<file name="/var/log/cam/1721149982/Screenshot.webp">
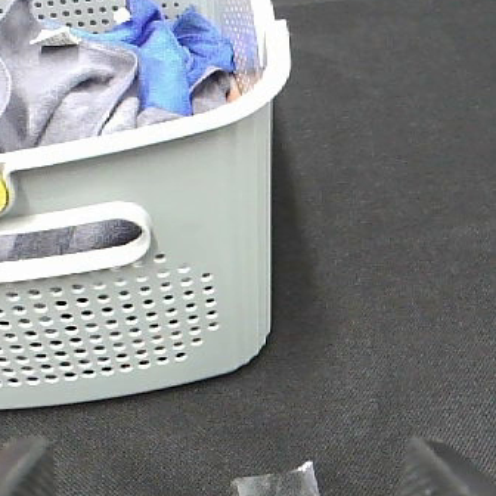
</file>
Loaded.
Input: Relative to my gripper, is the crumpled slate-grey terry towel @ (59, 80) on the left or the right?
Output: Left.
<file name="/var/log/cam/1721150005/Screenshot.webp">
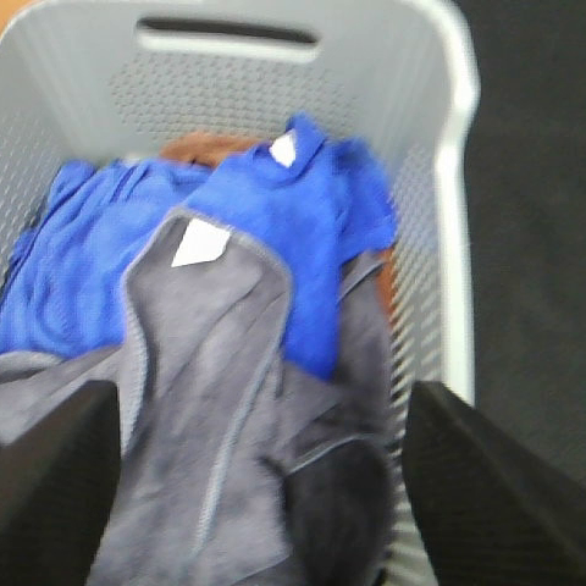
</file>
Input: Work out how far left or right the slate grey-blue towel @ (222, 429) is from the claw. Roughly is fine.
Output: Left by 19 mm.
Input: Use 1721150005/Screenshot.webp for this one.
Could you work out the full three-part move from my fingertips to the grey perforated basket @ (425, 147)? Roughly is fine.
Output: Right by 94 mm, up by 15 mm, forward by 238 mm.
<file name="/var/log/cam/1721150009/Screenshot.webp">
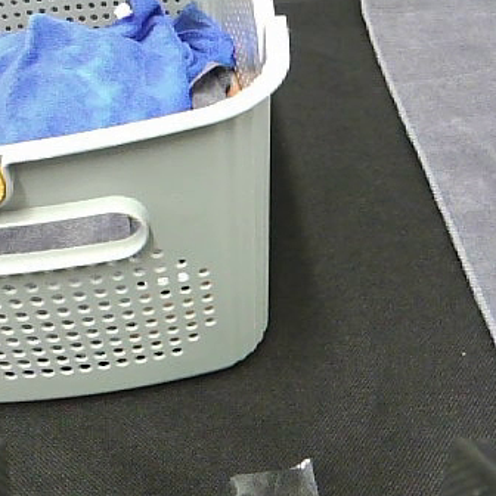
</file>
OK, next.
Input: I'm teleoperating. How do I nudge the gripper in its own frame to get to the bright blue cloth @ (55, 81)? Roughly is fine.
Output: Left by 108 mm, up by 36 mm, forward by 403 mm.
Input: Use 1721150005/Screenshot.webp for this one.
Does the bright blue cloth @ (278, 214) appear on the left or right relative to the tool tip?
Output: Right.
